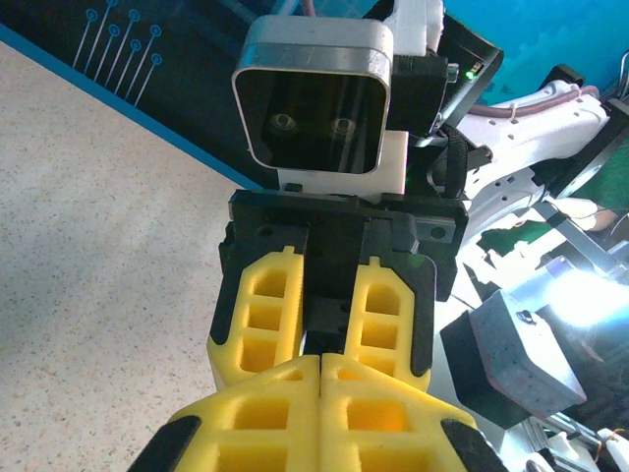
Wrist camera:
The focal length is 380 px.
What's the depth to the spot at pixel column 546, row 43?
0.615 m
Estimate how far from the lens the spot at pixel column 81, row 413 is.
0.297 m
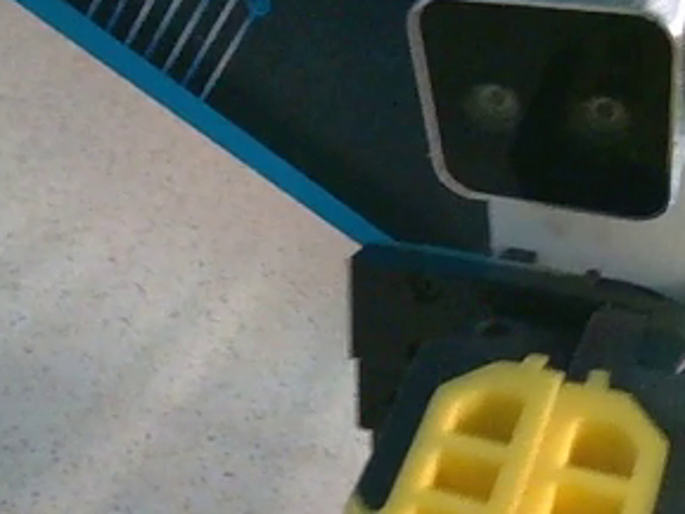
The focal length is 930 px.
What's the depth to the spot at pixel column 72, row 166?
0.612 m
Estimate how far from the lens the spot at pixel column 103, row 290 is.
0.541 m
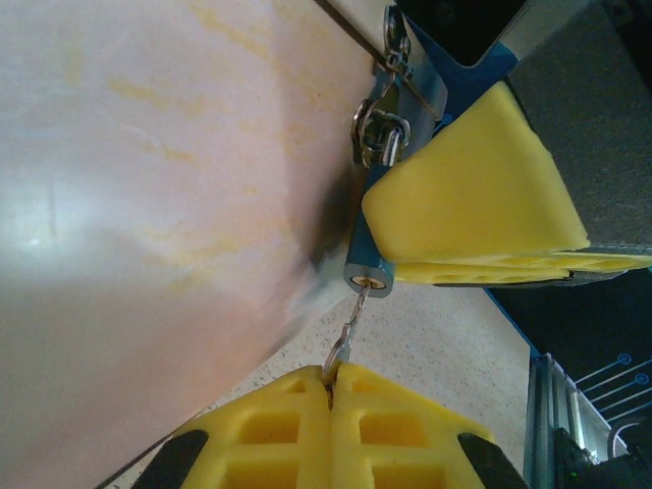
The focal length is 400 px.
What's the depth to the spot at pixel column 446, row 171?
0.083 m
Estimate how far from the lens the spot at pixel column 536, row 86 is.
0.080 m
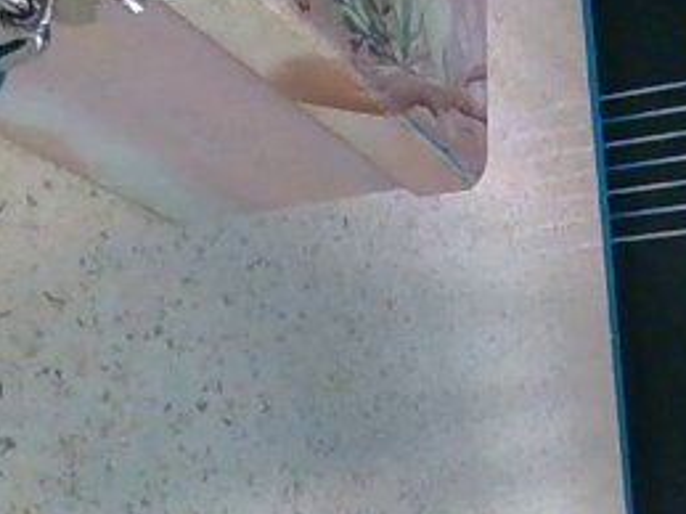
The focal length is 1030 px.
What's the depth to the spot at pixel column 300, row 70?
0.191 m
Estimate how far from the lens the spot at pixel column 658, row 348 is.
0.756 m
